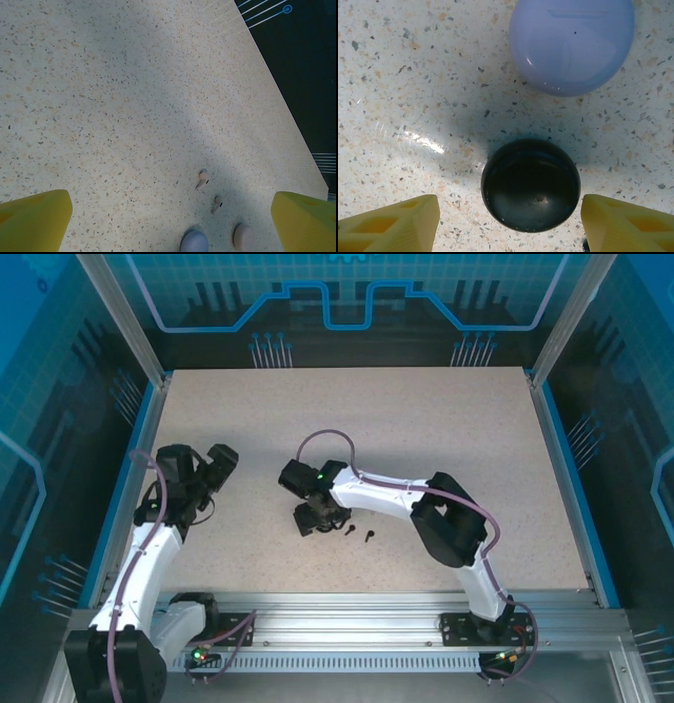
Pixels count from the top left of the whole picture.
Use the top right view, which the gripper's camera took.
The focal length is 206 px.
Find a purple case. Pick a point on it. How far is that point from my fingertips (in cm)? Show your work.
Where the fingertips would meet: pixel (509, 204), depth ≈ 9.3 cm
Purple case: pixel (571, 44), depth ≈ 7.7 cm
Ahead = object depth - fingertip depth = 7.7 - 9.3 = -1.6 cm
Right of the fingertips ≈ 2.3 cm
Down from the fingertips ≈ -6.6 cm
Total distance = √(ahead² + right² + down²) = √((-1.6)² + 2.3² + (-6.6)²) = 7.2 cm
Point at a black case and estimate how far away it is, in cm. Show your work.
Pixel: (531, 185)
Edge pixels: (480, 185), (580, 185)
Apparent span = 580 - 480 = 100 px
Physical span ≈ 4.7 cm
Distance from the camera = focal length × physical span / apparent span = 206 × 4.7 / 100 = 9.7 cm
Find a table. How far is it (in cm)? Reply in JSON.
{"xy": [401, 79], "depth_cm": 10.4}
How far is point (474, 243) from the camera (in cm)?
13.0
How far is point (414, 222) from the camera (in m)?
0.071
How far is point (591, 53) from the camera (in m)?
0.078
